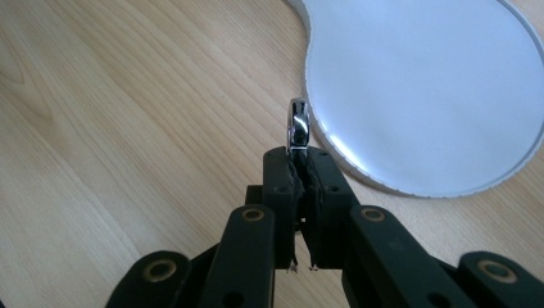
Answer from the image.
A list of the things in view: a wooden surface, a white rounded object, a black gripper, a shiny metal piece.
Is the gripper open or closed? Nearly closed
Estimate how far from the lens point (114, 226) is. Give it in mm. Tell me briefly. Approximately 193 mm.
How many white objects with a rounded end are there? There is one white object with a rounded end.
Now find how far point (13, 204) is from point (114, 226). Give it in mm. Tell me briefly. About 77 mm, straight-line.
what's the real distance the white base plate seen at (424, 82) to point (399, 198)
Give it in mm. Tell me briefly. ~83 mm
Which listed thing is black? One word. Gripper
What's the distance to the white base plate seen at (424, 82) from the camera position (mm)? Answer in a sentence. It's about 195 mm away.
